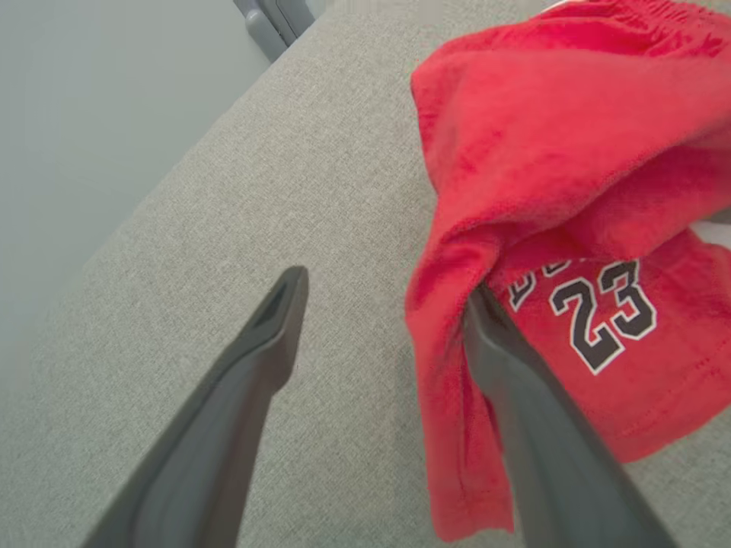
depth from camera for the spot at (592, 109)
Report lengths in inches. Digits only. 3.8
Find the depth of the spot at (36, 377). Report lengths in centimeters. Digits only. 28.0
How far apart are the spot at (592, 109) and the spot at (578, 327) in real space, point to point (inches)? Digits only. 2.9
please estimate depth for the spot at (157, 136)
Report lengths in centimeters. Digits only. 60.8
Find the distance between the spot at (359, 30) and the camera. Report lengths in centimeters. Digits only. 28.4
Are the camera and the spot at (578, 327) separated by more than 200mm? no
